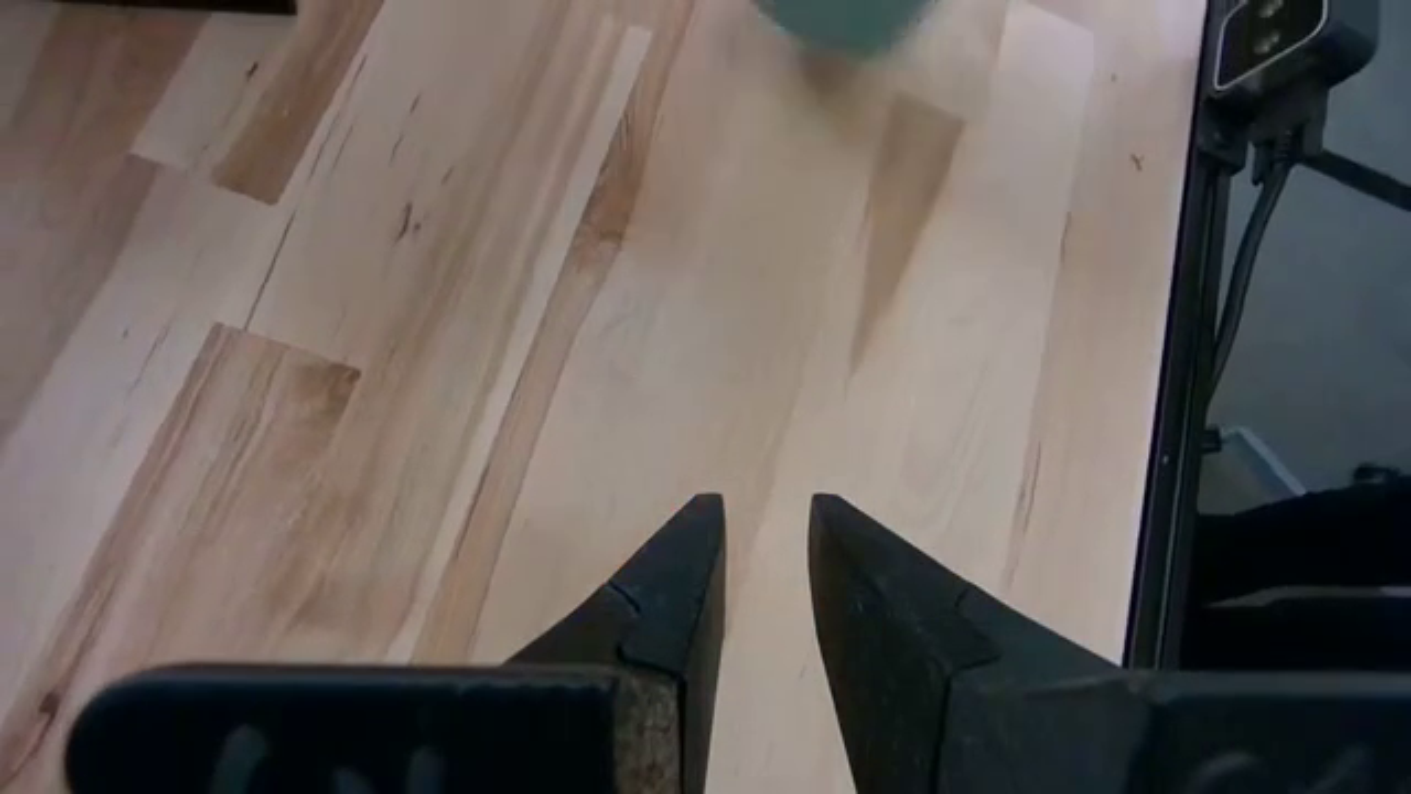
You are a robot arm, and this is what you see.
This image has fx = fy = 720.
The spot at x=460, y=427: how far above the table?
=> Around 0 mm
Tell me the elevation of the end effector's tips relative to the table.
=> Around 121 mm
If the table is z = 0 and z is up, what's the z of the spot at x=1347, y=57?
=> Around 52 mm
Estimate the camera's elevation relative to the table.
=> Around 228 mm
